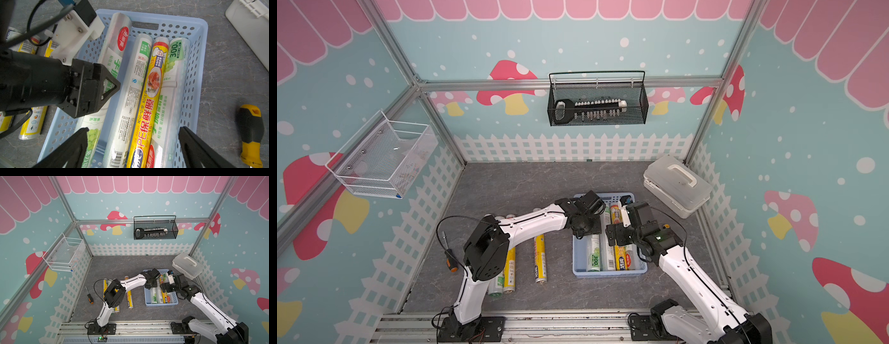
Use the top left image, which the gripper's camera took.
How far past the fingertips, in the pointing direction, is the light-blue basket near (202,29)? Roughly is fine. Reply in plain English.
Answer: Depth-wise, along the approach, the light-blue basket near (202,29) lies in front of the fingers by 6 inches.
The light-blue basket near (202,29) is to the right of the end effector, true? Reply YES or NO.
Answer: YES
